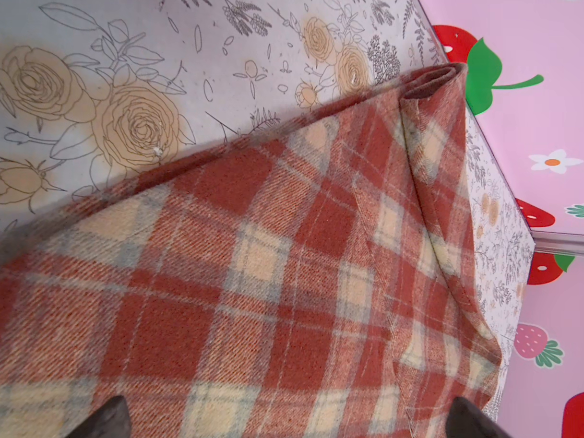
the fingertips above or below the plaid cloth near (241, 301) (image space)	below
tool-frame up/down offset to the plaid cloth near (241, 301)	down by 4.2cm
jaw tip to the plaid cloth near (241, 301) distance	11.5cm
